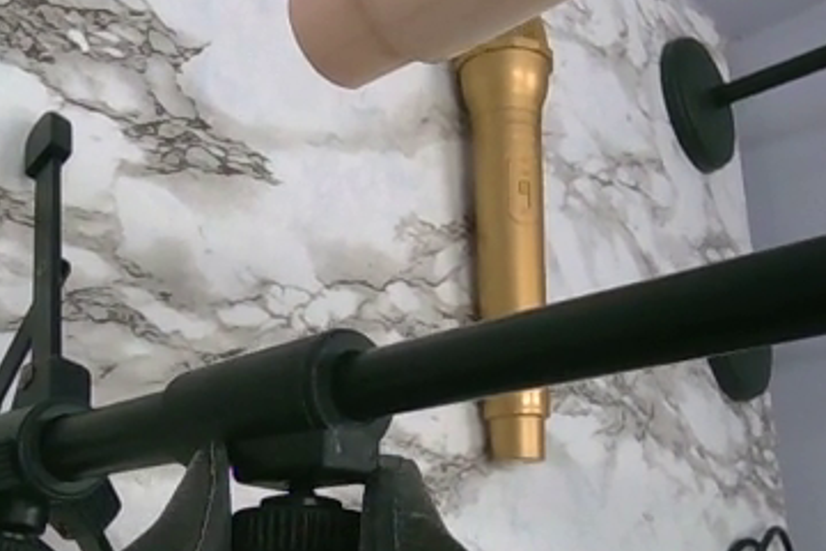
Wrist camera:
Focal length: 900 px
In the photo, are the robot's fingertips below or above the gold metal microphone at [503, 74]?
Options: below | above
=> below
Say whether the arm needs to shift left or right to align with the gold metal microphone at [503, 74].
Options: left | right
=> right
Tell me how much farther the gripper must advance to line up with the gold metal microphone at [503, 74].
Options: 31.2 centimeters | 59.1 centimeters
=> 31.2 centimeters
